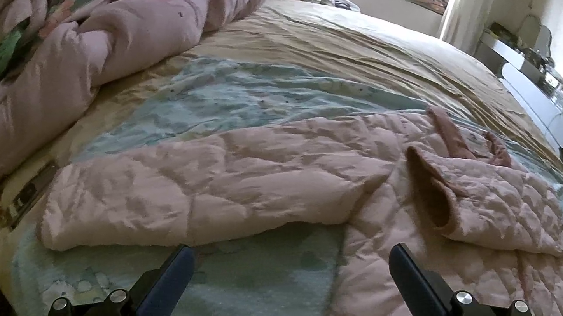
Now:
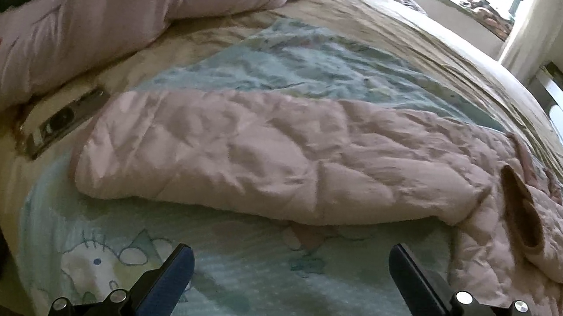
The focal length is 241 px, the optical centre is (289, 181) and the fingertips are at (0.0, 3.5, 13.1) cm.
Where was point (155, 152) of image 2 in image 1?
[84, 212]
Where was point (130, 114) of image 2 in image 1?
[70, 185]
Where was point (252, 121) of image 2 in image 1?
[145, 174]
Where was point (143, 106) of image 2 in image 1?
[78, 176]
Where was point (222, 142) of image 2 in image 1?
[123, 197]
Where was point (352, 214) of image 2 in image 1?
[215, 234]
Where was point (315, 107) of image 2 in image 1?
[196, 148]
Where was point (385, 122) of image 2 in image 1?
[257, 144]
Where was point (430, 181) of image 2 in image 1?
[288, 191]
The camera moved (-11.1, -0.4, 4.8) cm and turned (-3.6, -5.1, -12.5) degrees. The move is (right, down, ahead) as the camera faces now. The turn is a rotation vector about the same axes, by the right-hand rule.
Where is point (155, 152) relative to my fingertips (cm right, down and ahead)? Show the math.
In image 1: (84, 212)
Lens distortion: too large to triangulate
Estimated depth ≈ 17.4 cm
Right of the camera ≈ -11.0 cm
Down from the camera ≈ -2.4 cm
Offset = (right, down, depth) - fingertips = (-11.0, -2.4, 17.4) - (0.0, 3.5, 13.1) = (-11.0, -5.9, 4.3) cm
Between the fingers? no
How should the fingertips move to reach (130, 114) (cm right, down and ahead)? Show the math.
In image 1: (70, 185)
Lens distortion: too large to triangulate
Estimated depth ≈ 20.0 cm
Right of the camera ≈ -16.3 cm
Down from the camera ≈ -6.9 cm
Offset = (right, down, depth) - fingertips = (-16.3, -6.9, 20.0) - (0.0, 3.5, 13.1) = (-16.3, -10.4, 6.9) cm
Between the fingers? no
